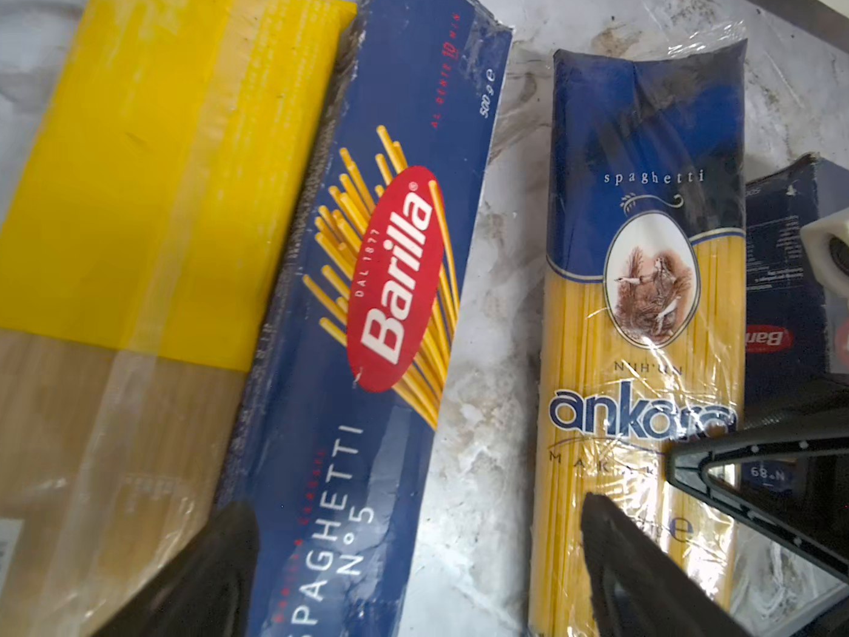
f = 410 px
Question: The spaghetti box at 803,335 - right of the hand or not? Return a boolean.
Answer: True

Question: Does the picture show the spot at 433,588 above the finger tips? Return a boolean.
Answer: False.

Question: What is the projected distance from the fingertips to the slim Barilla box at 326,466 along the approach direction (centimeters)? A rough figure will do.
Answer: Around 4cm.

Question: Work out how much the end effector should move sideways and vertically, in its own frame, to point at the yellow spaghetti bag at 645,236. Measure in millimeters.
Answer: Right 104mm, up 22mm.

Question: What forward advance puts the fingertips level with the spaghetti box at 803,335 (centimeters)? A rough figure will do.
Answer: Around 13cm.

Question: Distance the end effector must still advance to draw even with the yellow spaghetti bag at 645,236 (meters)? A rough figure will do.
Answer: Around 0.12m.

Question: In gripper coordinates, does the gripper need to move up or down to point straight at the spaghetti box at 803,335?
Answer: Down.

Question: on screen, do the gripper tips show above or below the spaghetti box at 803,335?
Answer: Below.

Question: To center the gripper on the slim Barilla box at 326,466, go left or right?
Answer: Left.

